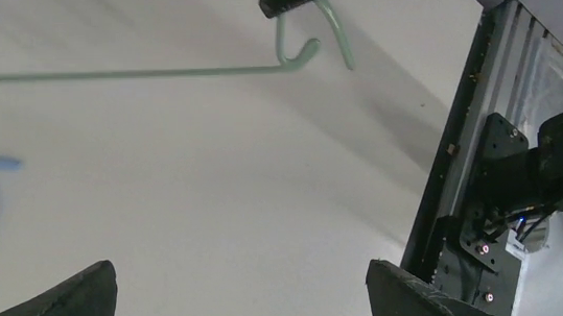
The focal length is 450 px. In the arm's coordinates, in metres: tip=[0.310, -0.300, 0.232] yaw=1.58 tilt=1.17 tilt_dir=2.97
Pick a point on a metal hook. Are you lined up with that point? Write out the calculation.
Metal hook: at (288, 63)
Going straight down, the gripper lands at: (132, 303)
Gap right in the picture ≈ 0.137 m
Gap up in the picture ≈ 0.239 m
Picture right, in the arm's axes = (cos(yaw), sin(yaw)) = (cos(1.58), sin(1.58)) = (-0.009, 1.000)
Picture up, in the arm's axes = (-sin(yaw), cos(yaw)) = (-1.000, -0.009)
Move = gap right × picture right + gap up × picture up = 0.137 × (-0.009, 1.000) + 0.239 × (-1.000, -0.009) = (-0.240, 0.135) m
Goal = tip + move = (0.310, -0.300) + (-0.240, 0.135) = (0.070, -0.165) m
Length of the move = √((-0.240)² + 0.135²) = 0.275 m
Lined up (within 0.02 m)? 0.275 ≥ 0.02, so no
